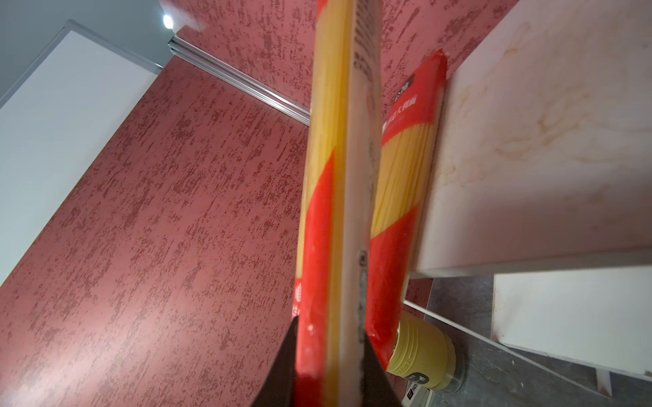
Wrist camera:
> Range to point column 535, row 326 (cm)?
about 22.7 cm
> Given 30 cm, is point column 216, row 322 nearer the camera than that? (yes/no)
no
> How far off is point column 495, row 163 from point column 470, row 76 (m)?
about 0.103 m
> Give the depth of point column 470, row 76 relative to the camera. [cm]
about 19.0 cm
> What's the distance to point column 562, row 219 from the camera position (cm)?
about 8.3 cm
